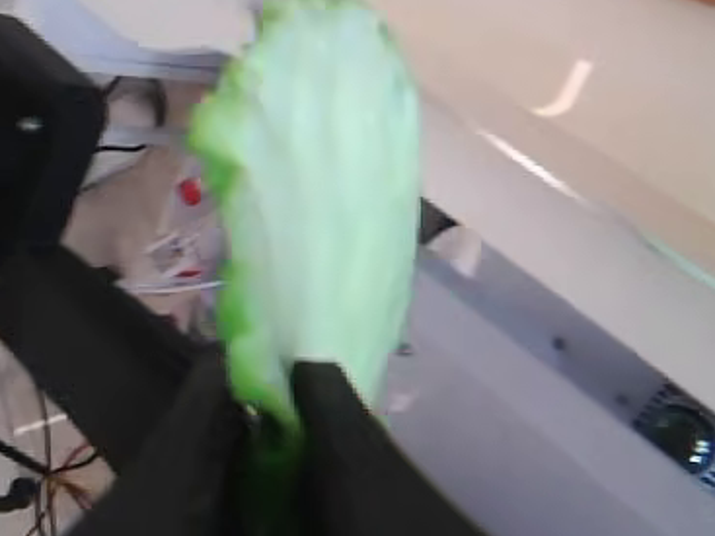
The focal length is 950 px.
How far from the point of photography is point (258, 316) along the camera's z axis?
107mm

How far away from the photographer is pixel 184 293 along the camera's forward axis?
123.4cm

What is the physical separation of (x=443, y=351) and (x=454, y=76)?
0.316 meters

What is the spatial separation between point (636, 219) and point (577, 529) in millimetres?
347

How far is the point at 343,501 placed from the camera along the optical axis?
8.5 cm

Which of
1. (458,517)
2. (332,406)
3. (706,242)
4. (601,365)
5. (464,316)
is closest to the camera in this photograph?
(458,517)

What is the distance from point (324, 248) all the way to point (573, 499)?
49.8cm

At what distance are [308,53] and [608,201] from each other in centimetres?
17.9

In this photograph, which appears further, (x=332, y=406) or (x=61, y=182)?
(x=61, y=182)

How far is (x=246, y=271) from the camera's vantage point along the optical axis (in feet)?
0.354

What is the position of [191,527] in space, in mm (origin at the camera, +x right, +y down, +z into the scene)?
(-14, 22, 79)

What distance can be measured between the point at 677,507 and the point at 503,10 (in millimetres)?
357

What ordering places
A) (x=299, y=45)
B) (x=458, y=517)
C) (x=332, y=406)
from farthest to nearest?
(x=299, y=45)
(x=332, y=406)
(x=458, y=517)

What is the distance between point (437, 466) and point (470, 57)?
0.365m

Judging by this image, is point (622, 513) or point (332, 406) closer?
point (332, 406)

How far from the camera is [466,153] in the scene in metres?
0.334

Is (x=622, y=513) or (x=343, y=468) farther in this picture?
(x=622, y=513)

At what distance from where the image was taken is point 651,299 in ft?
1.003

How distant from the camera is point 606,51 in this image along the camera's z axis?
0.303 m

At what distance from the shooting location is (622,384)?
0.752 m

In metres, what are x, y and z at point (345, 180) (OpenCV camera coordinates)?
(-0.002, -0.012, 0.129)

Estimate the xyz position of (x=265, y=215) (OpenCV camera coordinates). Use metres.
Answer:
(-0.011, -0.006, 0.113)

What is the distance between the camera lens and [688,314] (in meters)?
0.300
